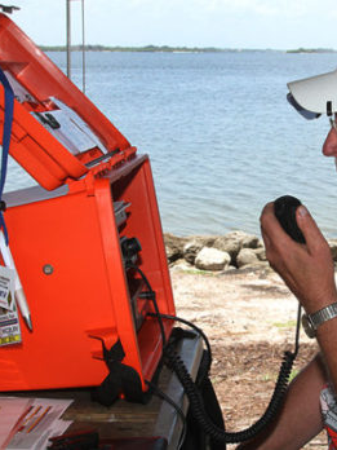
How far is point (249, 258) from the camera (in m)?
8.62
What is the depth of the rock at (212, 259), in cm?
818.8
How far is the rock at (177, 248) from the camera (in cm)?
896.9
